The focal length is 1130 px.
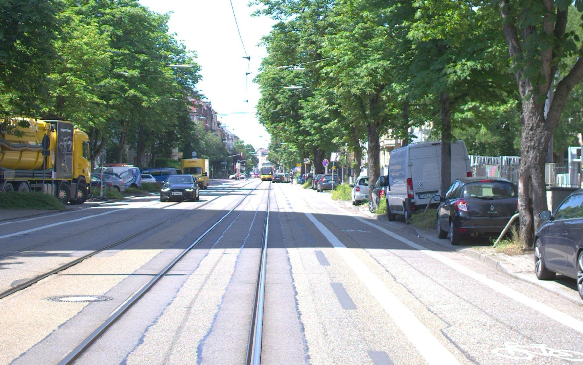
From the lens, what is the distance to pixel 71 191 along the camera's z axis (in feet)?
169

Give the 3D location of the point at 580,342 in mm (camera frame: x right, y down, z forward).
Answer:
(2680, 1474, 10484)

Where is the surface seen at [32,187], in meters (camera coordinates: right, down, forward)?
(-11.00, 0.21, 47.71)

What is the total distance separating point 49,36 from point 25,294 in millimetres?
29807

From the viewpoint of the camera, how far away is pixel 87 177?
53464 mm

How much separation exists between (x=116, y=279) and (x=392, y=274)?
13.9ft

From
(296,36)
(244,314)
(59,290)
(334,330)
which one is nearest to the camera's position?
(334,330)

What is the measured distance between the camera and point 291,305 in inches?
502

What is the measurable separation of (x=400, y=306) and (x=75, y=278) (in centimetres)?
500

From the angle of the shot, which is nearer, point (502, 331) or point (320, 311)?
point (502, 331)

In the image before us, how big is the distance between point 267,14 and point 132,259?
1383 inches

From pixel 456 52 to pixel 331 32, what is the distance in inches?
802

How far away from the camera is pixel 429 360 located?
9.17m

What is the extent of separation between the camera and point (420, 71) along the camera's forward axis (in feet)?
104

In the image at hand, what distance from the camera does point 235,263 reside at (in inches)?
715

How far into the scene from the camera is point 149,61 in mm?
72257

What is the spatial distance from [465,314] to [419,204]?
21.7 m

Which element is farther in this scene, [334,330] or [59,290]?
[59,290]

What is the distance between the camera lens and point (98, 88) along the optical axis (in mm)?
71574

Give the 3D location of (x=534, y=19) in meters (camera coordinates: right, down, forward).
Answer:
(4.22, -2.81, 19.57)

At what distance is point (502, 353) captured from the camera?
375 inches

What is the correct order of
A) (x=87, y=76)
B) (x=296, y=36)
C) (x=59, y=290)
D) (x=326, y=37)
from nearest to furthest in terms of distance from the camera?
(x=59, y=290), (x=326, y=37), (x=296, y=36), (x=87, y=76)

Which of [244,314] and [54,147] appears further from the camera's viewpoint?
[54,147]
